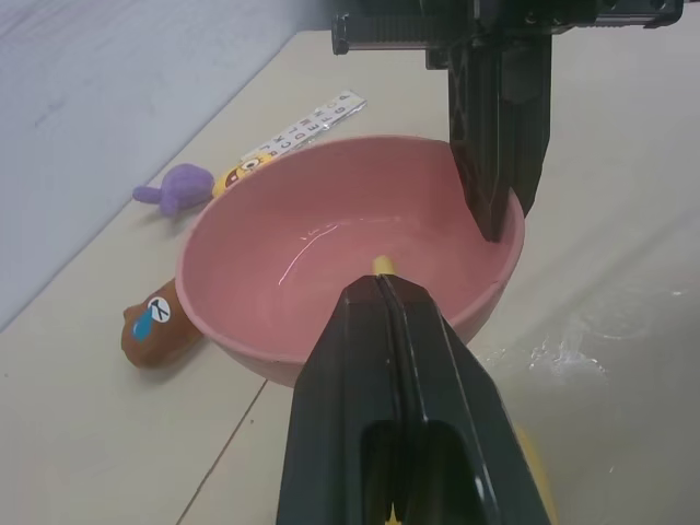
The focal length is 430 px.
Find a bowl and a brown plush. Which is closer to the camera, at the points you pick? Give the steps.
Bowl: at (273, 252), depth ≈ 19.8 cm
Brown plush: at (154, 341), depth ≈ 38.3 cm
Comparison: 19.8 < 38.3
Answer: bowl
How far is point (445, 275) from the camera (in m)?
0.172
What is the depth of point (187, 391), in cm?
38.5
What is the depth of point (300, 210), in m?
0.206
